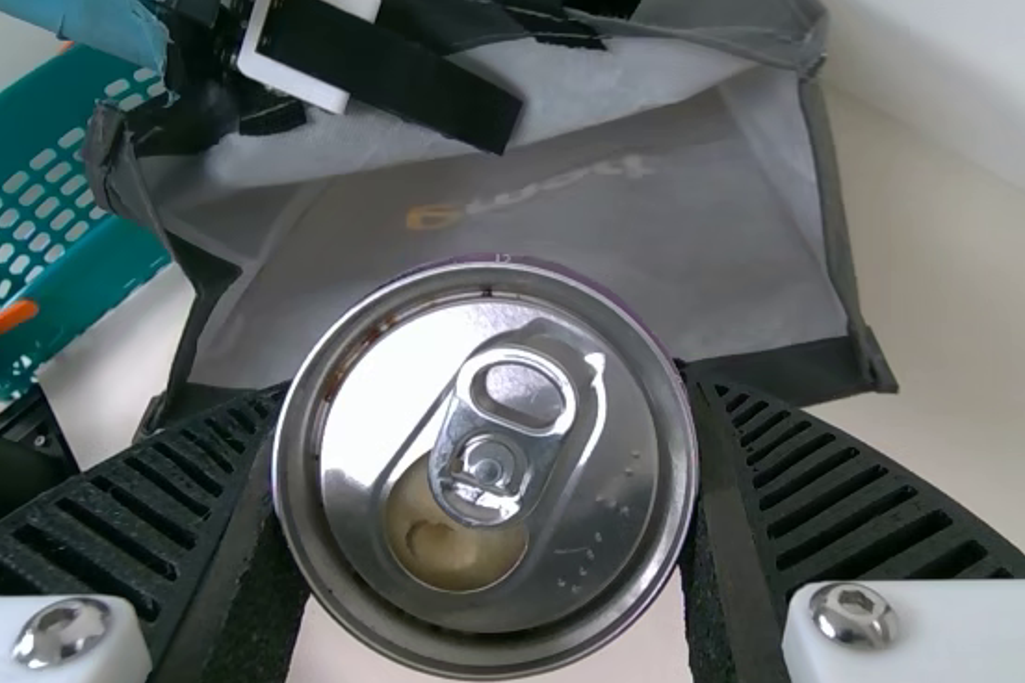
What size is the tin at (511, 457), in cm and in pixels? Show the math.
True size ≈ 5.3 cm
Edge pixels: (300, 563), (677, 375)
Size in the image = √((677 − 300)² + (563 − 375)²) = 421 px
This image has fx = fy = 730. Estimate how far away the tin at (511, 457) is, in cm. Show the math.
Distance from the camera = focal length × true size ÷ size in the image = 730 × 5.3 ÷ 421 = 9.2 cm
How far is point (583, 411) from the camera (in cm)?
9.4
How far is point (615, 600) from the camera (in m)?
0.094
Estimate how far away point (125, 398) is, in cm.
54.8
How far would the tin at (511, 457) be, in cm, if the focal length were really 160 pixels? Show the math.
Distance from the camera = focal length × true size ÷ size in the image = 160 × 5.3 ÷ 421 = 2.0 cm
